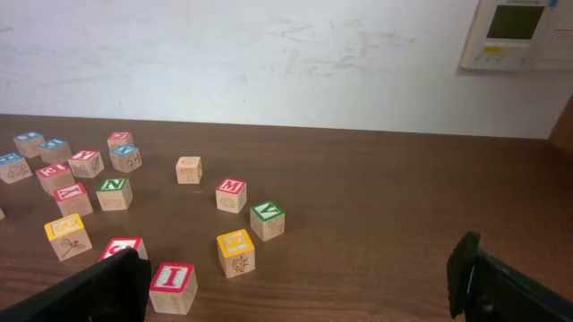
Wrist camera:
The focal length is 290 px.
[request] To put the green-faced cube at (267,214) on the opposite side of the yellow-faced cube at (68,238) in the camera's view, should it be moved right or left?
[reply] Left
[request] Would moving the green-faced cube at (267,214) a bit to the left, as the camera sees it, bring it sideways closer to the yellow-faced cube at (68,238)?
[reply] Yes
